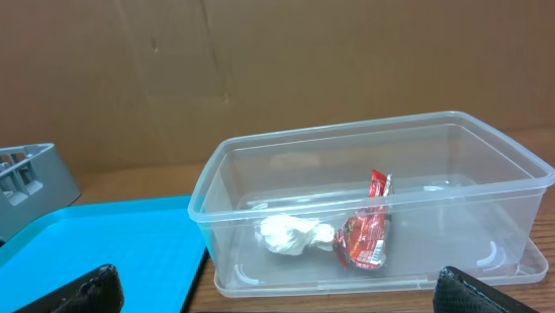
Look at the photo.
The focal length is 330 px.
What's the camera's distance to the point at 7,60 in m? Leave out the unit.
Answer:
0.605
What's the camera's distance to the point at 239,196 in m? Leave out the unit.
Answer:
0.467
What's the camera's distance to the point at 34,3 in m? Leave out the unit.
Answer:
0.557
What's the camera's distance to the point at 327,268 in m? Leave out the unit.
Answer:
0.329
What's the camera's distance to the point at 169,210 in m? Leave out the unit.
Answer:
0.502
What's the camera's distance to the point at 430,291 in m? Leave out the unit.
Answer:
0.303
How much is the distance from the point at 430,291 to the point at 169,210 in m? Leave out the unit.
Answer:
0.370
